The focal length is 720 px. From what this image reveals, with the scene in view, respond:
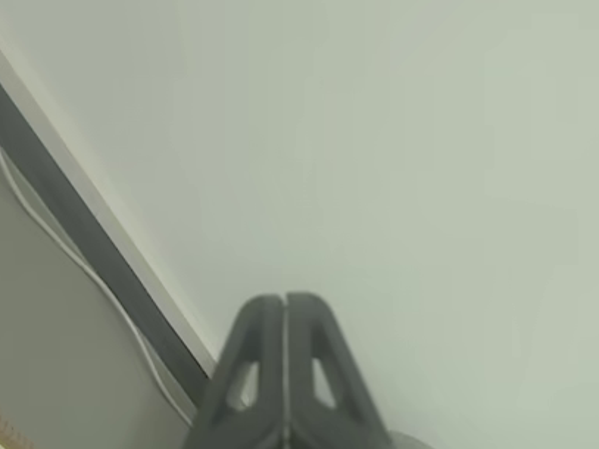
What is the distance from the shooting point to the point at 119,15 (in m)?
0.69

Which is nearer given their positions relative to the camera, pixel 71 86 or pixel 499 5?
pixel 499 5

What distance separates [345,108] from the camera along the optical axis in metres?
0.70

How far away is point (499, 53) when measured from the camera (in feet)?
2.11

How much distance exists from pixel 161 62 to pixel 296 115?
0.464ft

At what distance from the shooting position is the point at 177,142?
2.478 ft

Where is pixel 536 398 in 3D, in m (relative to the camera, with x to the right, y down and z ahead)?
(0.294, 0.214, 0.872)

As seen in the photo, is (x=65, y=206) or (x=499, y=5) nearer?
(x=499, y=5)

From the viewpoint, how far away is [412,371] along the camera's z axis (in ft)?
2.91

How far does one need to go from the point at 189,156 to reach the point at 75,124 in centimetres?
12.5

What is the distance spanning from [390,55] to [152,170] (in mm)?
286

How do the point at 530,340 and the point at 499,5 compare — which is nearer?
the point at 499,5

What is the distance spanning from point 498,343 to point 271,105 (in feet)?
1.26

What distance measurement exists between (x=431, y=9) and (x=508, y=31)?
0.227ft

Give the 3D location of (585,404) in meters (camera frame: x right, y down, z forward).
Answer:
(0.351, 0.219, 0.863)

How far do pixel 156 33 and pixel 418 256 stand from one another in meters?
0.36

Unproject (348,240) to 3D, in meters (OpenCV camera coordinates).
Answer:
(0.055, 0.017, 0.790)

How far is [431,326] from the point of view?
83.9 centimetres

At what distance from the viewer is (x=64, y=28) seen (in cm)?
70.5

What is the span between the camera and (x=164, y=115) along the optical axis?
0.74 metres

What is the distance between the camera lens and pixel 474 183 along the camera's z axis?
2.367 feet
